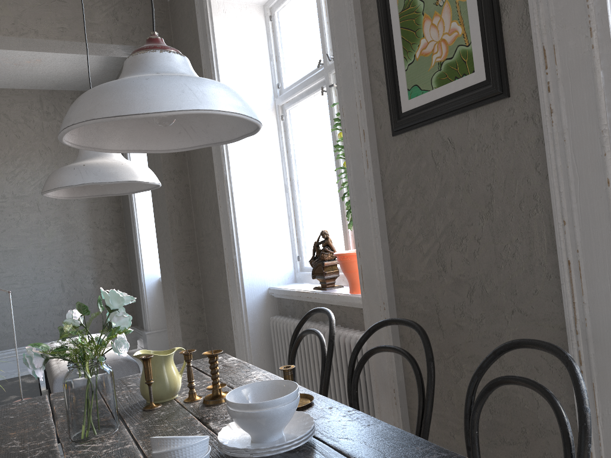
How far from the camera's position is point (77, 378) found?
144 centimetres

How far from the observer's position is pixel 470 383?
1.39 meters

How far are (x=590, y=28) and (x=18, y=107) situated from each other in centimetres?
664

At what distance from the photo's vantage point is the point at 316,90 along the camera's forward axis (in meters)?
3.11

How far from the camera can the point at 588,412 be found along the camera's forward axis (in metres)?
1.06

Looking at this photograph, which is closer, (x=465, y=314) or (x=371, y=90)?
(x=465, y=314)

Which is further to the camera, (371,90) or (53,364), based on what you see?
(53,364)

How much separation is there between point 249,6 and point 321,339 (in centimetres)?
241

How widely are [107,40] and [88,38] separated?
13 cm

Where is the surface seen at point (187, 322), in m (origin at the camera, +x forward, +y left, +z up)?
(4.05, 1.08, -0.72)

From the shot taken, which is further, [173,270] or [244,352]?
[173,270]

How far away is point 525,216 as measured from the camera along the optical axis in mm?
1451

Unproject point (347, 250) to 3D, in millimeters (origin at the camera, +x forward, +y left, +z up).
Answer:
(2744, -100, -113)

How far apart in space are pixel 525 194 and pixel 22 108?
6.49m

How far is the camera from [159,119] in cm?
102

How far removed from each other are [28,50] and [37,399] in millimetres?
2895

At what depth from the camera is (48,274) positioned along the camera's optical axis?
247 inches

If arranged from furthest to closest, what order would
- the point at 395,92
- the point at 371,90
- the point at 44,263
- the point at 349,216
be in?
the point at 44,263, the point at 349,216, the point at 371,90, the point at 395,92

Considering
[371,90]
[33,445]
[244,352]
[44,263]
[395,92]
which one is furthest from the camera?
[44,263]

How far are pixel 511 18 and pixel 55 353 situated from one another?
1.53 m

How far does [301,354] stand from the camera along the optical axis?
307 cm

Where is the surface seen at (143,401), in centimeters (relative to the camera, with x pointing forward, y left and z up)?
(179, 63, -58)

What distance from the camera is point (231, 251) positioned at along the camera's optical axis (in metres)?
3.40
